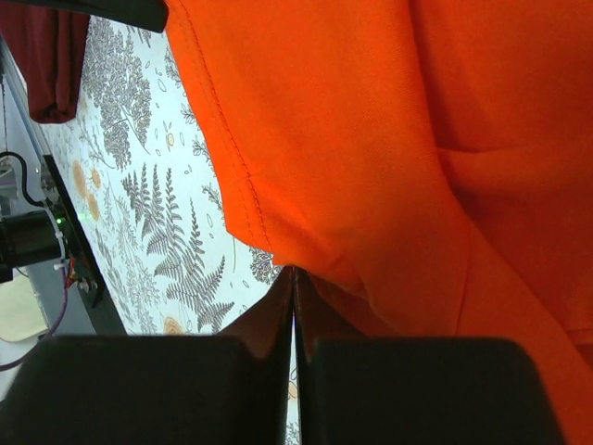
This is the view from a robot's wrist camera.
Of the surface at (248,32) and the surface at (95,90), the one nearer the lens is the surface at (248,32).
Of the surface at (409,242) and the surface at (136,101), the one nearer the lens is the surface at (409,242).
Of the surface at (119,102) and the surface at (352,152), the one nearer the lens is the surface at (352,152).
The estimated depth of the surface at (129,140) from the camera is 27.1 cm.
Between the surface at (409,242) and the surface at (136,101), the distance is 22.5 cm.
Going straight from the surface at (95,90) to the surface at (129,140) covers 6.7 cm.
